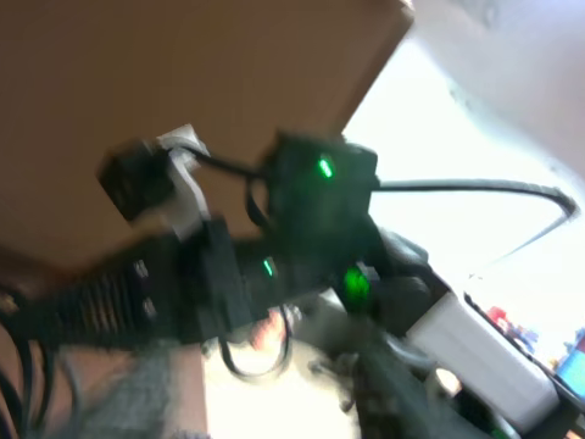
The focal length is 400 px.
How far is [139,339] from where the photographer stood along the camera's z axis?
7.84 inches

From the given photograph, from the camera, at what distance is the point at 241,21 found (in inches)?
27.37

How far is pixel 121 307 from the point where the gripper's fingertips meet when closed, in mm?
134

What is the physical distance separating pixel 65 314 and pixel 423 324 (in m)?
0.240

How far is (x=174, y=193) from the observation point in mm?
243

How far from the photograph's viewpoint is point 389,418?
0.246ft

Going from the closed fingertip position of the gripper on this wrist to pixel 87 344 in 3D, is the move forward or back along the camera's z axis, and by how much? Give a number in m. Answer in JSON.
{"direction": "forward", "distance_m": 0.097}

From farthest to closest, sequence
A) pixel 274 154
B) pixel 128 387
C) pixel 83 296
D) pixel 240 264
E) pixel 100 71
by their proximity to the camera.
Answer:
pixel 100 71 → pixel 274 154 → pixel 240 264 → pixel 83 296 → pixel 128 387

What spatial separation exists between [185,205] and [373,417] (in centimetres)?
17.6

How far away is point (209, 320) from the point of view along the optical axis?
20.4 cm

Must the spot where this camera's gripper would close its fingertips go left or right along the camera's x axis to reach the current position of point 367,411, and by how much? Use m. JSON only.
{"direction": "right", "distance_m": 0.023}

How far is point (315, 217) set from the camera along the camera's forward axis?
0.268 metres

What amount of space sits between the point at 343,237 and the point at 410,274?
0.058 m

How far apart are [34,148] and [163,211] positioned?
63.9 cm

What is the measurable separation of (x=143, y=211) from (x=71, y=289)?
7.3 centimetres

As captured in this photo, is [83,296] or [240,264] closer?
[83,296]

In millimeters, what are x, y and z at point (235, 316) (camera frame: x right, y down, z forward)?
(-31, 52, 213)

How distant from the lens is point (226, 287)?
0.212 meters

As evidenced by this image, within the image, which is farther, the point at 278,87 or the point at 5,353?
the point at 278,87

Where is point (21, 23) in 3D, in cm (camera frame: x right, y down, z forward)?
(-45.7, -33.0, 63.6)

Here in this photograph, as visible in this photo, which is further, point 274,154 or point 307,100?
point 307,100

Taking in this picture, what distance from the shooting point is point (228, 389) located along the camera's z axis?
2.463 ft

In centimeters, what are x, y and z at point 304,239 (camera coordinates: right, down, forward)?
(0.7, 1.4, 27.1)

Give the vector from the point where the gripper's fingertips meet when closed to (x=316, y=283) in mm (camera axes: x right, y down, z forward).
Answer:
(23, 12, 190)

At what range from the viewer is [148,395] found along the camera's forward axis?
0.227 feet

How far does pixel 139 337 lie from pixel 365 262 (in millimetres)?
168

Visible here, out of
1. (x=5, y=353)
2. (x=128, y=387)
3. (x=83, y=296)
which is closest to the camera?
(x=128, y=387)
